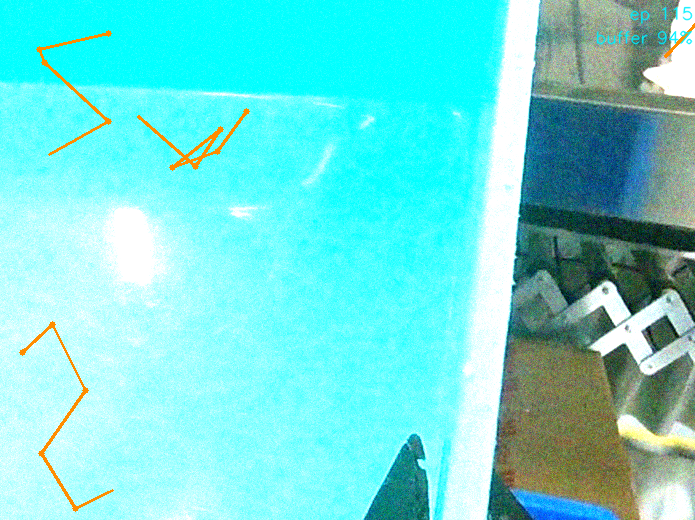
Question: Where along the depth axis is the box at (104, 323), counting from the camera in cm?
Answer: 17.9 centimeters

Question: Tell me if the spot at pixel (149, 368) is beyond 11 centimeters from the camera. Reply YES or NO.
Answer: YES

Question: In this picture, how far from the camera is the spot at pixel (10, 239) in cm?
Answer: 19.4 centimeters

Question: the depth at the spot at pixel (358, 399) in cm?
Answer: 16.1 centimeters

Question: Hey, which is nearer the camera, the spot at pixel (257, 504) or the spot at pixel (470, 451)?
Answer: The spot at pixel (470, 451)

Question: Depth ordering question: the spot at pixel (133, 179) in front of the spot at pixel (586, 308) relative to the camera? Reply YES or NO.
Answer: YES

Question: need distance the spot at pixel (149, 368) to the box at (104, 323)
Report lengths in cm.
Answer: 1.9 centimeters

